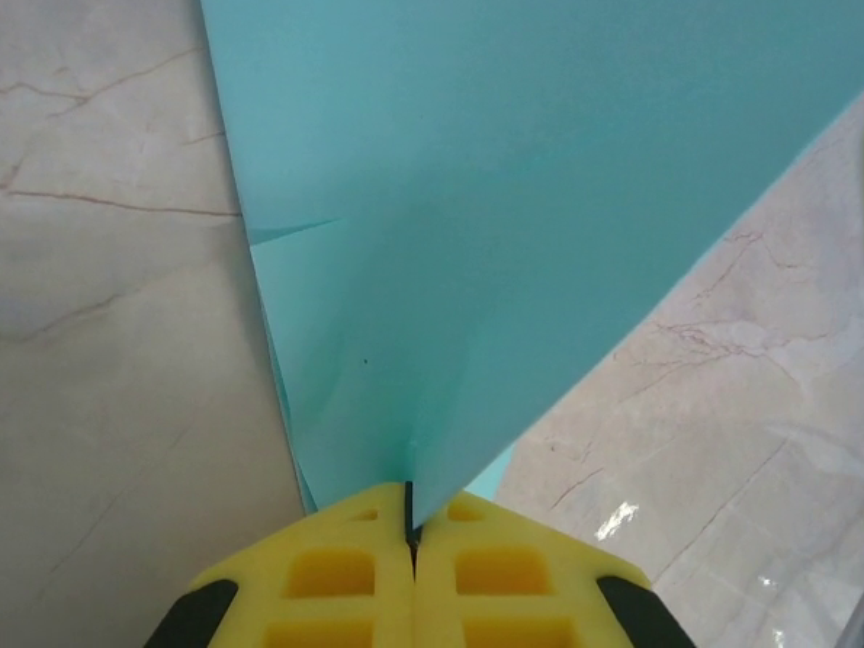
<question>What planar nudge makes the fingers point straight at the paper at pixel 535,169?</question>
<answer>right: 23 mm, up: 47 mm</answer>
<question>How far forward is the paper at pixel 535,169, measured from the fingertips along where the gripper points?</question>
<answer>41 mm</answer>
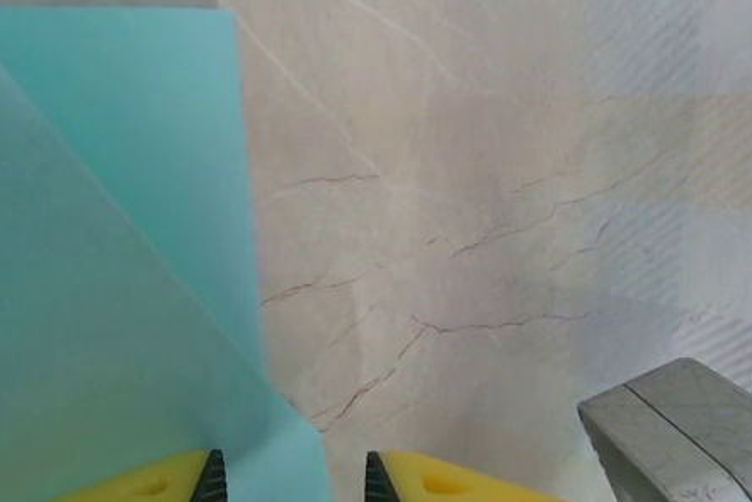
<question>What planar nudge makes the fingers point straight at the paper at pixel 9,332?</question>
<answer>left: 32 mm, up: 30 mm</answer>
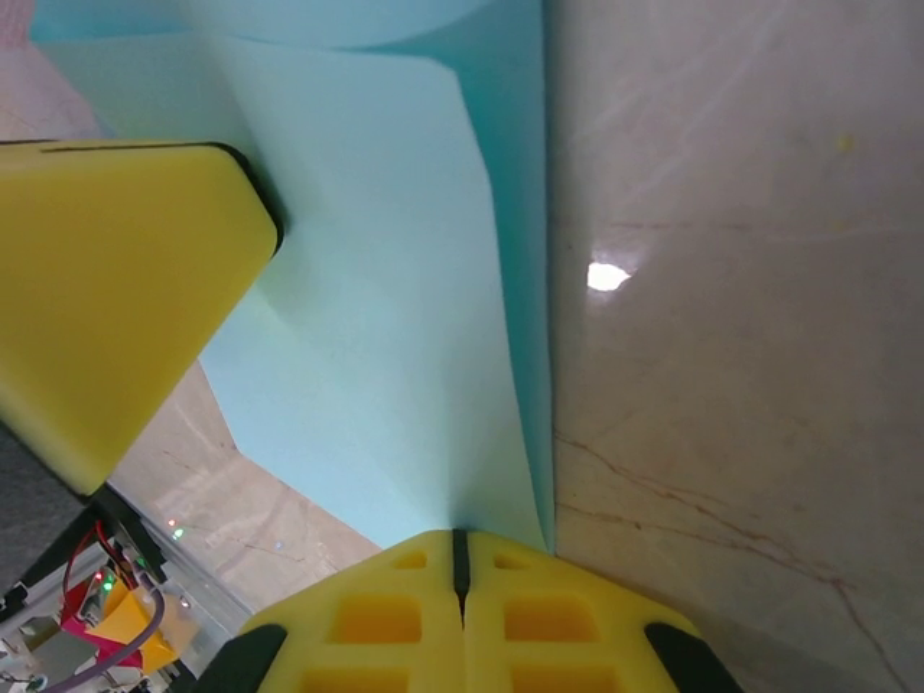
<question>What planar nudge makes the fingers point straight at the paper at pixel 390,288?</question>
<answer>left: 10 mm, up: 48 mm</answer>
